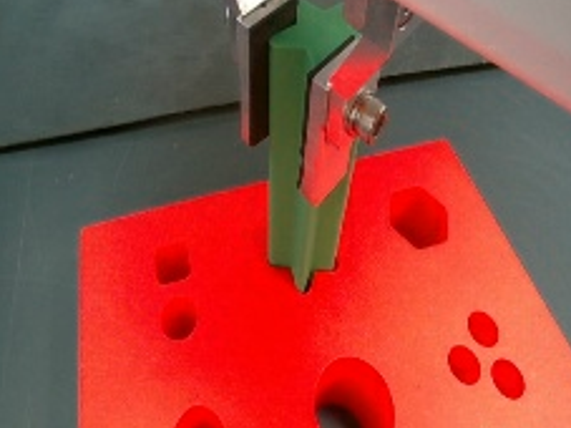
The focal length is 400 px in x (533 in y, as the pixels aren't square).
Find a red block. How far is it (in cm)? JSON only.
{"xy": [476, 414], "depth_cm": 17.6}
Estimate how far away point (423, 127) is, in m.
0.345
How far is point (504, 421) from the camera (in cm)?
17.4
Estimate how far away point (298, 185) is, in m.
0.162
